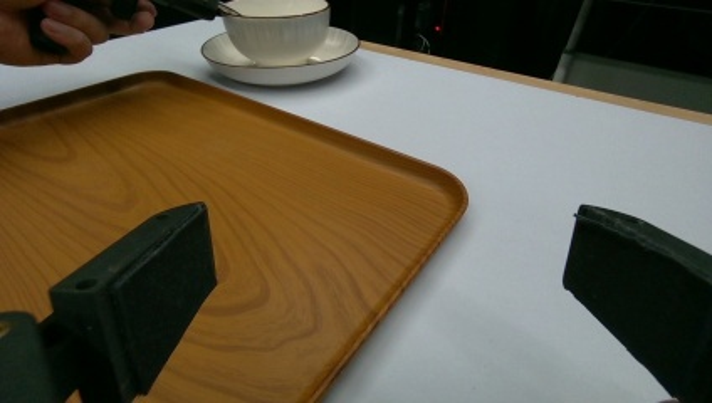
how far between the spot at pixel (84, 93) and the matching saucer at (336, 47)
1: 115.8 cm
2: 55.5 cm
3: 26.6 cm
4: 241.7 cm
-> 3: 26.6 cm
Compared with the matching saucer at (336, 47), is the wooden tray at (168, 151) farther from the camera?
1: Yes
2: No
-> 2: No
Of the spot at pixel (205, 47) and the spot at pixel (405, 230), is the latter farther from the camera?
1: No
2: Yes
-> 1: No
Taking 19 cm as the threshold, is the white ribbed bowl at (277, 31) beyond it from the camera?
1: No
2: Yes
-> 2: Yes
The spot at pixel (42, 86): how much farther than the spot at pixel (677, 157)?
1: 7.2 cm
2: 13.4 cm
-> 1: 7.2 cm
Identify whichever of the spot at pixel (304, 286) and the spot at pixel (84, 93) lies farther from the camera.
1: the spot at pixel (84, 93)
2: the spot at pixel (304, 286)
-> 1: the spot at pixel (84, 93)
